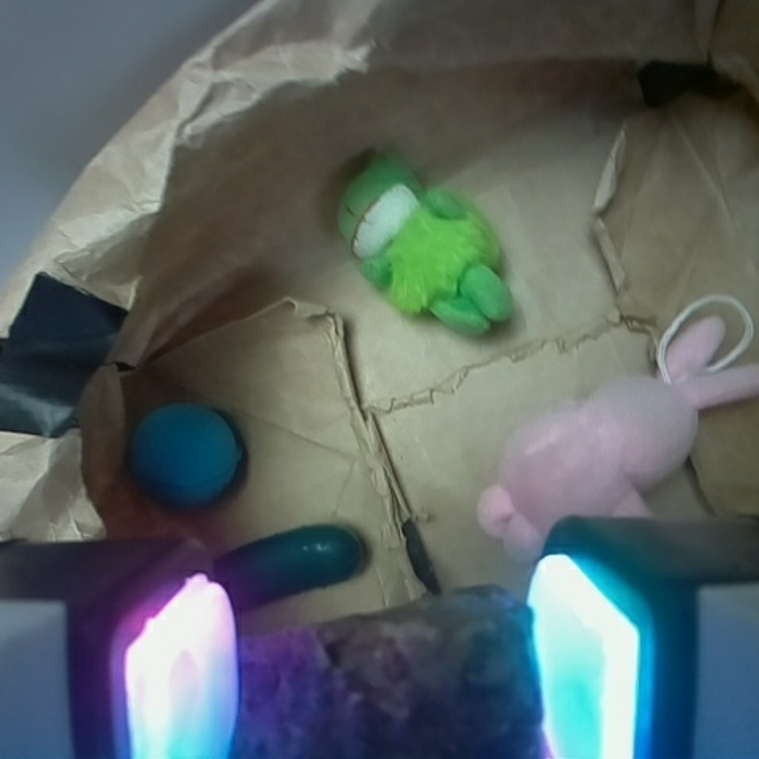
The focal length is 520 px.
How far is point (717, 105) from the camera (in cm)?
17.4
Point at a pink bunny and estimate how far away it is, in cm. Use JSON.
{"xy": [587, 459], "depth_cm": 17.2}
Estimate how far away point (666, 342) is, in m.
0.184
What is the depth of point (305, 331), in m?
0.211
